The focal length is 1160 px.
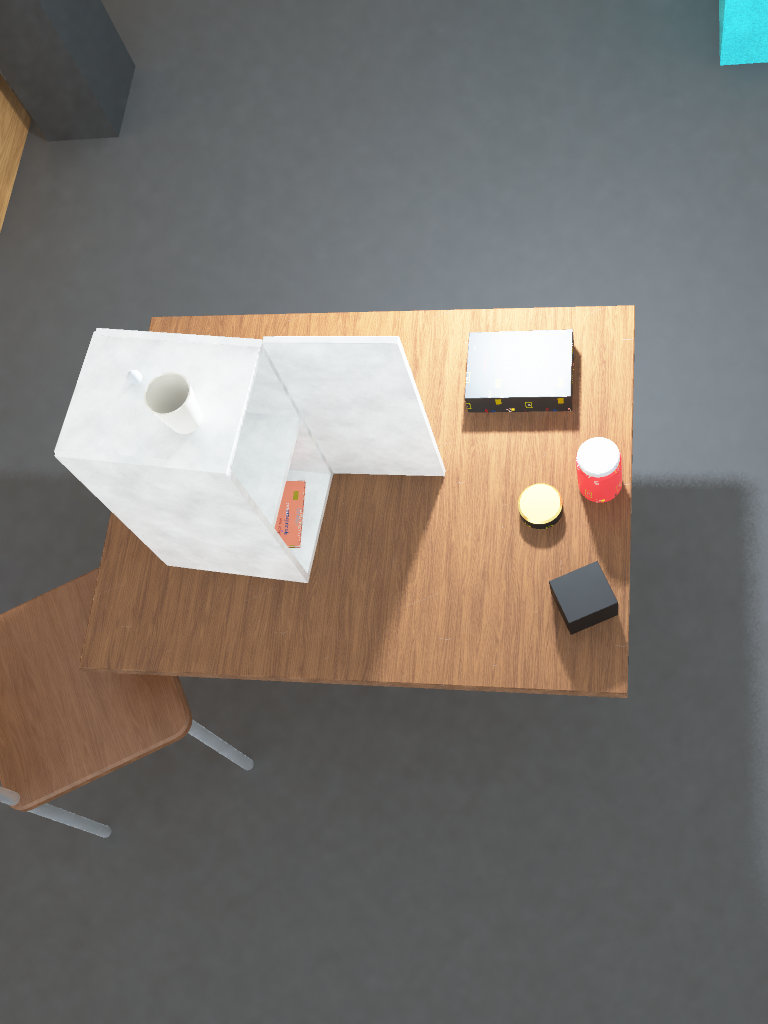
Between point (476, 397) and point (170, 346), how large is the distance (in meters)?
0.65

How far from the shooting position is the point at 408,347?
2446mm

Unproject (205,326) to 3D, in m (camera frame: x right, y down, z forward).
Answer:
(-0.397, -0.413, 2.572)

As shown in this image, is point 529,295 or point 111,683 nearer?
point 111,683

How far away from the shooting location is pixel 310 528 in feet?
7.56

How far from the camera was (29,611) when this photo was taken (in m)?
2.54

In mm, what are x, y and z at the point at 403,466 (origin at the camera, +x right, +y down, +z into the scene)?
(39, -90, 2286)

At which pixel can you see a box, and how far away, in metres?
(584,597), 2.078 metres

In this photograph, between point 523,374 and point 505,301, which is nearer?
point 523,374

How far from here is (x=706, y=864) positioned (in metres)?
2.49

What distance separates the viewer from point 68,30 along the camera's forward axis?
3.36 metres

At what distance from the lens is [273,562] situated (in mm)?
2195

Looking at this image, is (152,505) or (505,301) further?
(505,301)

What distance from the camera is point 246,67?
12.151 feet

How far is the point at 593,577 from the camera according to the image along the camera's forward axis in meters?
2.09

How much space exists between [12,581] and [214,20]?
6.529 feet

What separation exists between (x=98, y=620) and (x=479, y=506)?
2.624 feet

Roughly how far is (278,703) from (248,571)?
65.3cm
